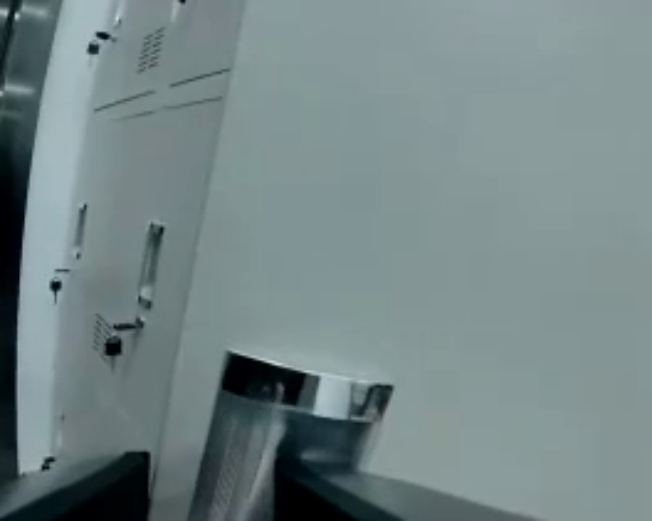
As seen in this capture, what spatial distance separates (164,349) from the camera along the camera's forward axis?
0.39 m

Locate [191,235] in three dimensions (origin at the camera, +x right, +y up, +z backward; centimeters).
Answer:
(-14.1, 2.8, -37.6)

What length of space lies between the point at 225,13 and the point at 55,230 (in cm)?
53.9

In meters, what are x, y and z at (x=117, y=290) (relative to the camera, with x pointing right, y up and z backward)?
(-0.295, -0.041, -0.473)

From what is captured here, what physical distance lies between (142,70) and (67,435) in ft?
2.31

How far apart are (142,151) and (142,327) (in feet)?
0.80

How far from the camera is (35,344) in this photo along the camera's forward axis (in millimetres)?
611

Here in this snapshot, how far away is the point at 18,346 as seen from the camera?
585 millimetres

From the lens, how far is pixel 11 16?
57.3 centimetres

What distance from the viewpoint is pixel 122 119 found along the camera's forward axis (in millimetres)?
505

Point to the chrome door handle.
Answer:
(265, 450)

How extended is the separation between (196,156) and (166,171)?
60 mm

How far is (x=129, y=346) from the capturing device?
0.44 metres

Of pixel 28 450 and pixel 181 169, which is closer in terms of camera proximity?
pixel 181 169

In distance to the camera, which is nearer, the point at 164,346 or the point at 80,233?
the point at 164,346

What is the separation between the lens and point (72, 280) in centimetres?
58.6

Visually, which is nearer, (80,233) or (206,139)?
(206,139)

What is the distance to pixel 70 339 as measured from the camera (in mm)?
579
